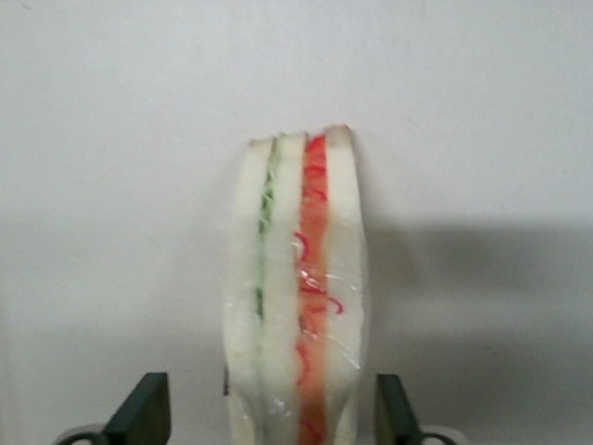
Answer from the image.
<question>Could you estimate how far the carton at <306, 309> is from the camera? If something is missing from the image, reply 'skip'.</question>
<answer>skip</answer>
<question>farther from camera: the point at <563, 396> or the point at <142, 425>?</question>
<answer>The point at <563, 396></answer>
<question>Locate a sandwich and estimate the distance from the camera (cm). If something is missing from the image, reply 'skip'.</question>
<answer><297, 318>, 16.3 cm</answer>
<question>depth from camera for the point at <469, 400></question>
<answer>About 23.2 cm</answer>
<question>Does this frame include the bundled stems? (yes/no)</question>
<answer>No</answer>
